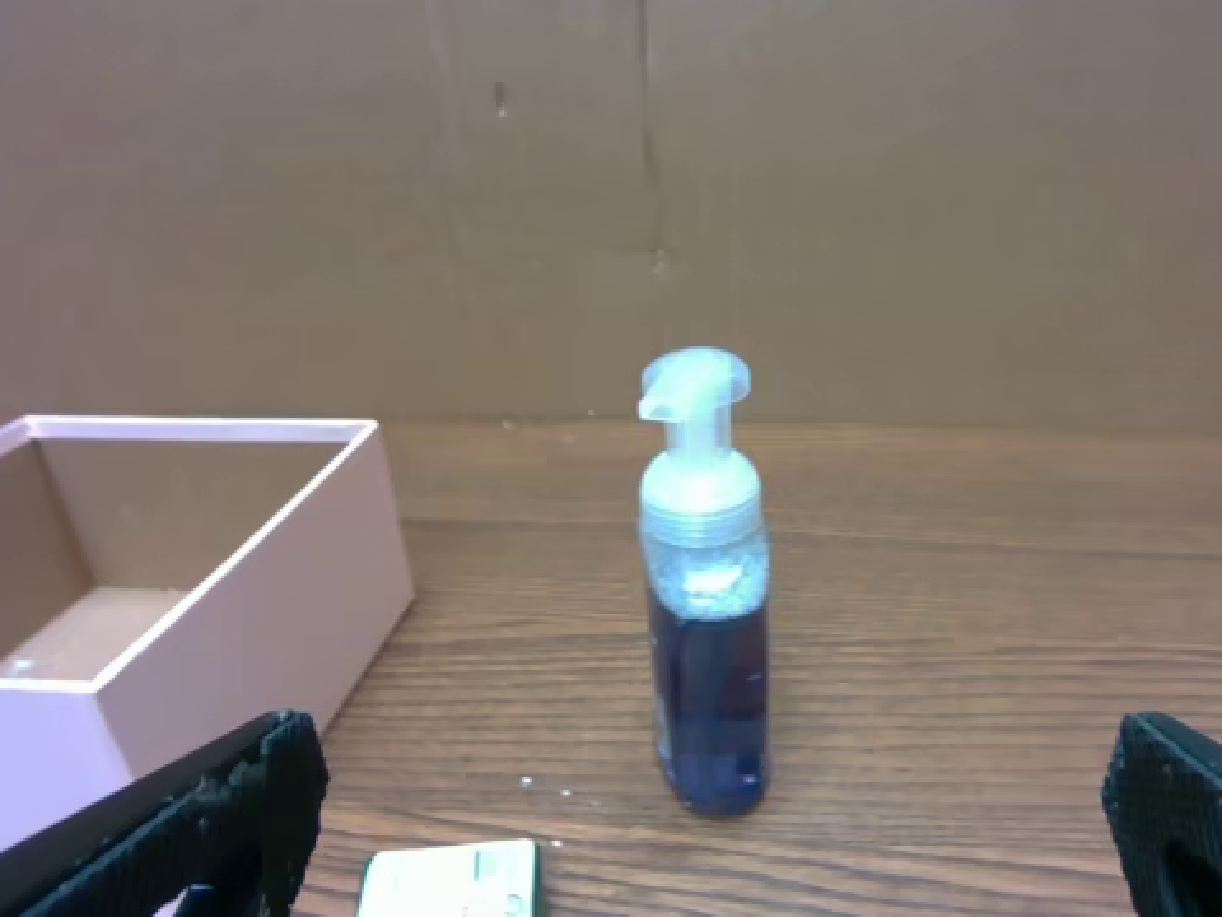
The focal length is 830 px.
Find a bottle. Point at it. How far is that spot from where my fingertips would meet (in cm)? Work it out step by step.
Where the fingertips would meet: pixel (701, 758), depth ≈ 9.5 cm
Bottle: pixel (701, 531), depth ≈ 25.4 cm
Forward = object depth - fingertip depth = 25.4 - 9.5 = 15.9 cm
Right of the fingertips ≈ 0.0 cm
Down from the fingertips ≈ -1.2 cm
Straight-line distance = √(forward² + right² + down²) = √(15.9² + 0.0² + (-1.2)²) = 15.9 cm
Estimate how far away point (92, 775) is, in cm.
25.5
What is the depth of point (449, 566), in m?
0.47
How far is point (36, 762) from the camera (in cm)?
25.5
